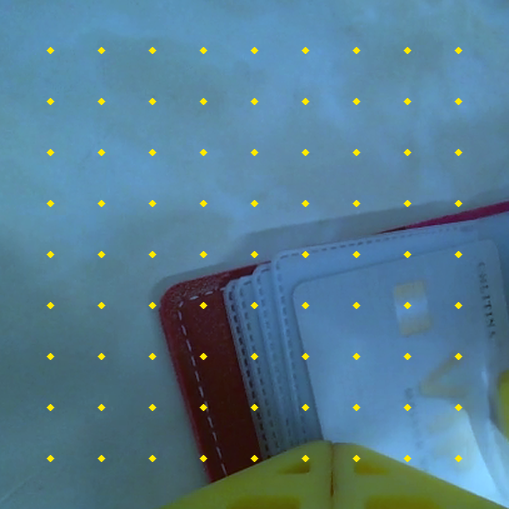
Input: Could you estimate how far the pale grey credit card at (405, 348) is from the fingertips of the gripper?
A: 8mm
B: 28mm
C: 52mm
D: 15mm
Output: B
